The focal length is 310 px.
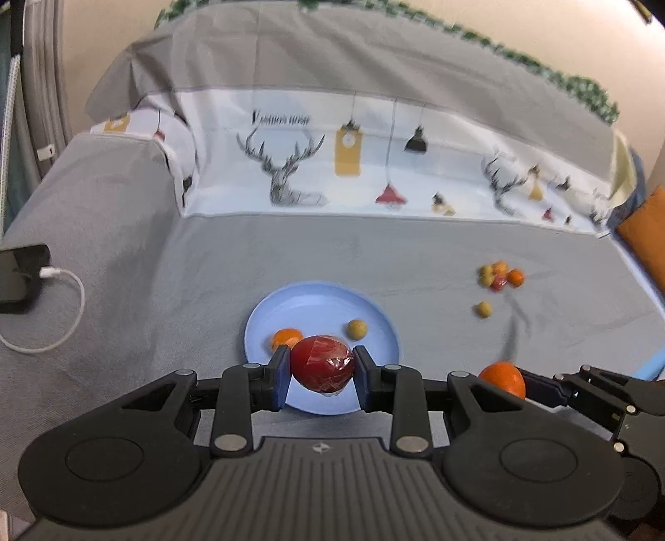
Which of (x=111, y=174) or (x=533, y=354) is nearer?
(x=111, y=174)

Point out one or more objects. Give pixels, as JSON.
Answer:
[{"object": "film-wrapped round red fruit", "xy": [322, 364]}]

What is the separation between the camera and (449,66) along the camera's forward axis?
58.0 centimetres

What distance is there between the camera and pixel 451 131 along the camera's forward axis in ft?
2.16

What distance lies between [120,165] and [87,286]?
219mm

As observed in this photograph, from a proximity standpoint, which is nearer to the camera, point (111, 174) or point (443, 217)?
point (111, 174)

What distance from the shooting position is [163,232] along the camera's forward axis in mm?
444

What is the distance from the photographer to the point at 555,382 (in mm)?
155

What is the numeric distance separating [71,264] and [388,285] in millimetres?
450

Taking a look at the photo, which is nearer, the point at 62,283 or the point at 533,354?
the point at 62,283

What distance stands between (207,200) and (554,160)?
1019 mm

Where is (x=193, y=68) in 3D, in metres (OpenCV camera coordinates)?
(-0.269, -0.434, 0.494)

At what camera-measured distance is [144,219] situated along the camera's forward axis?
36.4cm

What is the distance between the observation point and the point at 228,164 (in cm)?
61.2

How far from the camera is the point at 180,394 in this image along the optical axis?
7.9 cm

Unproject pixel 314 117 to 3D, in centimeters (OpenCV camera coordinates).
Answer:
(-1.9, -35.2, 61.4)

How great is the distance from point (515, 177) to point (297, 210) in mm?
649

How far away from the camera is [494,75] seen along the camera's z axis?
59.8 cm
